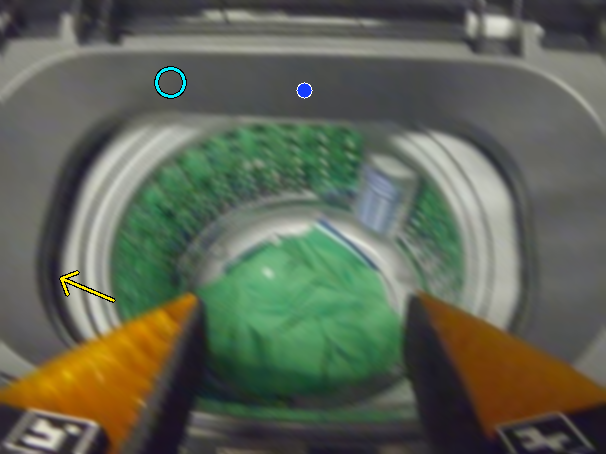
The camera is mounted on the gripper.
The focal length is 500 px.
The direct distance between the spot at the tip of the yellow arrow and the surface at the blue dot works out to 18 cm.
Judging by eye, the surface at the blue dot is 24 cm from the camera.
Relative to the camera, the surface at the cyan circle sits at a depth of 23 cm.
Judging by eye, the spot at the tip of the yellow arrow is 26 cm from the camera.
